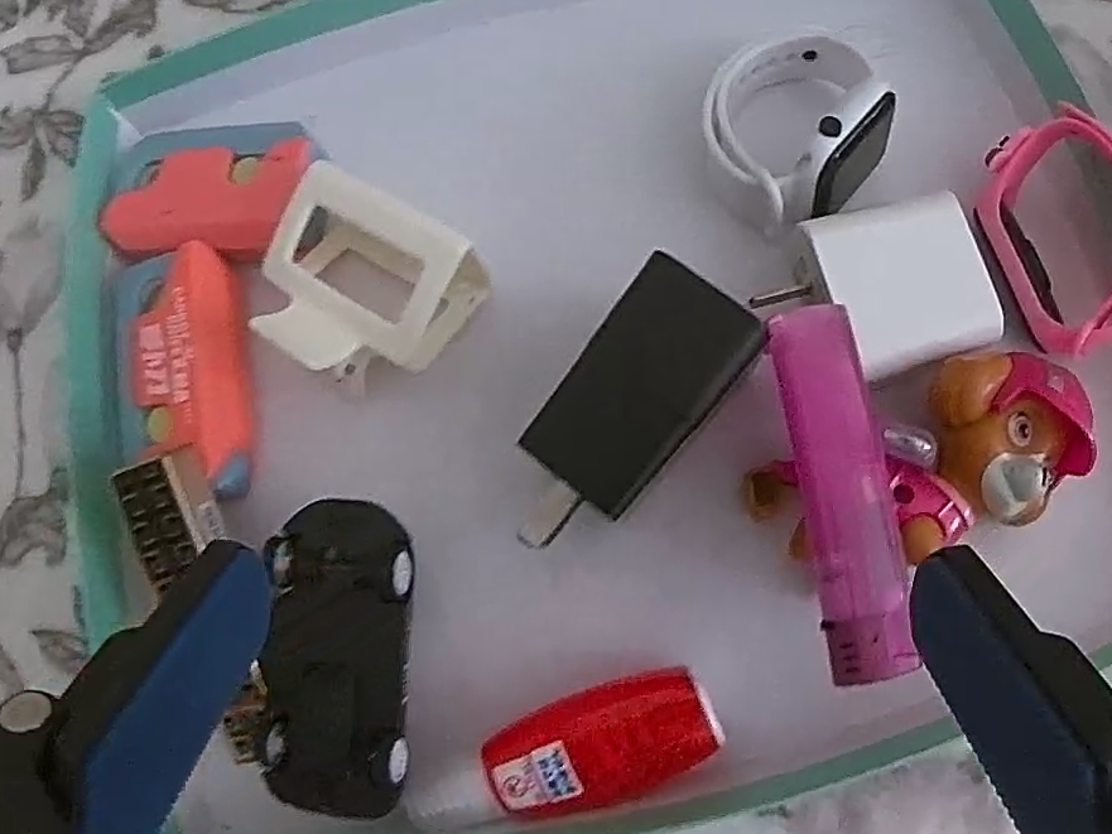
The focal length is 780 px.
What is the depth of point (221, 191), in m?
0.20
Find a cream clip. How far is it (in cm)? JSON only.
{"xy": [369, 278], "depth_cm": 20.1}
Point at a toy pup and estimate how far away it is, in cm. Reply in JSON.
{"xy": [1012, 442], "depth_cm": 15.3}
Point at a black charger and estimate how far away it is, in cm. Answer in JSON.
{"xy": [646, 404], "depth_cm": 15.5}
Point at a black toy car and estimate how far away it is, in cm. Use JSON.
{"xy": [337, 675], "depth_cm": 15.4}
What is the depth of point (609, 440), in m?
0.15
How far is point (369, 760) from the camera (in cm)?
14.6
